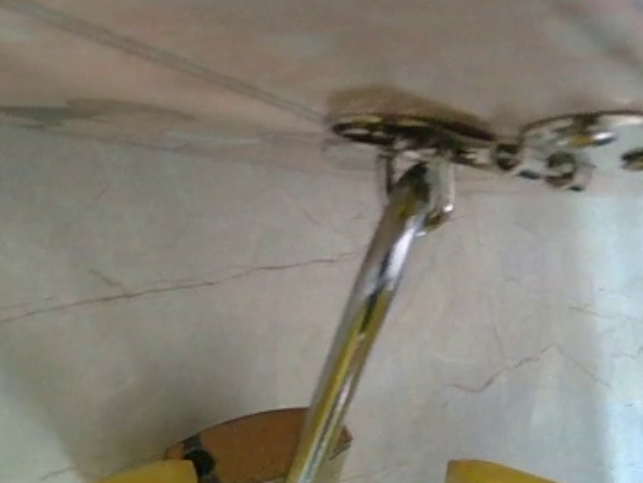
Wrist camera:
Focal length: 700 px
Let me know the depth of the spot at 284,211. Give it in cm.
13.7 centimetres
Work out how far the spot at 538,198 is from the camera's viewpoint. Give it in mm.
224 millimetres
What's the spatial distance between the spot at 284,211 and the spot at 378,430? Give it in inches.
2.4 inches
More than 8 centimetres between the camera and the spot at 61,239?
yes
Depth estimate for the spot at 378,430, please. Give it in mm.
164 millimetres
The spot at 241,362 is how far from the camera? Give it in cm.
13.1 centimetres
